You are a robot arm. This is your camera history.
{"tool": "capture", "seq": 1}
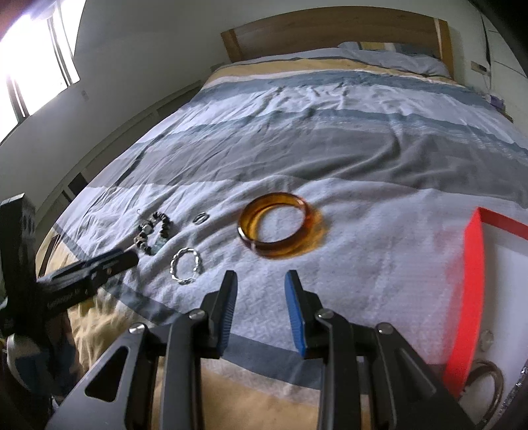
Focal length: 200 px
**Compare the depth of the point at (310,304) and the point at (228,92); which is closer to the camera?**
point at (310,304)

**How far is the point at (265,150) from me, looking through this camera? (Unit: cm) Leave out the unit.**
30.5

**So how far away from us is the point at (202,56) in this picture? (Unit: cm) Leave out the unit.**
139.0

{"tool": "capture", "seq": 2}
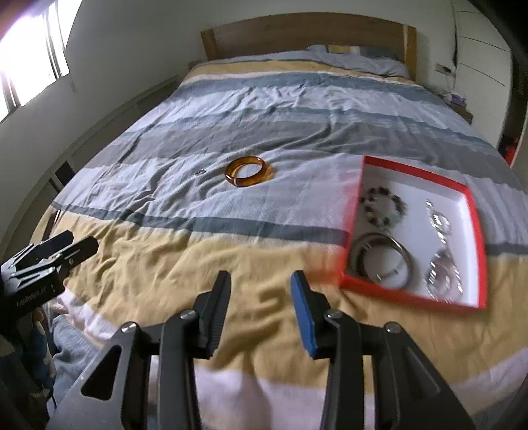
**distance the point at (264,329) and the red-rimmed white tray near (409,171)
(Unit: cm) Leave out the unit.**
30.7

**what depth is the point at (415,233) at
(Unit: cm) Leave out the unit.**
22.0

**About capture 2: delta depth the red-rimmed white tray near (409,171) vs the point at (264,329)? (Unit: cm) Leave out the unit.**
6.9

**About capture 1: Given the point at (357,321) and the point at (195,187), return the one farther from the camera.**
point at (195,187)

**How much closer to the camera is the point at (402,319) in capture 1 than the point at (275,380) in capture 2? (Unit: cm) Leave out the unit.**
4.1

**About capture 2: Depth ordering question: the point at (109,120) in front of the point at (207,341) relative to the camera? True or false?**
false

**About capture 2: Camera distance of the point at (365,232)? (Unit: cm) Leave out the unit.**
23.8

